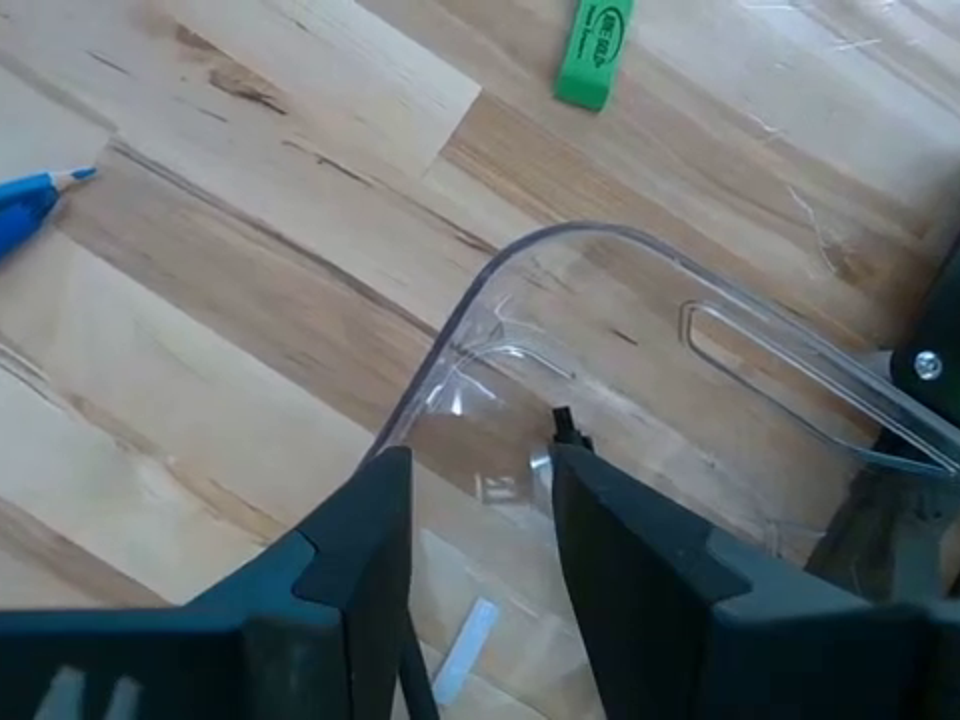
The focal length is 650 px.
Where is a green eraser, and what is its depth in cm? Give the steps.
Location: (589, 69)
Edges: (569, 43), (619, 57)
Apparent span = √((619 - 569)² + (57 - 43)²) = 52 px
Real span ≈ 2.0 cm
Distance = focal length × real span / apparent span = 650 × 2.0 / 52 = 25.0 cm
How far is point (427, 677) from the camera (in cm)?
22.8
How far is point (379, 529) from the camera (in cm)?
7.4
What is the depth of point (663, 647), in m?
0.07
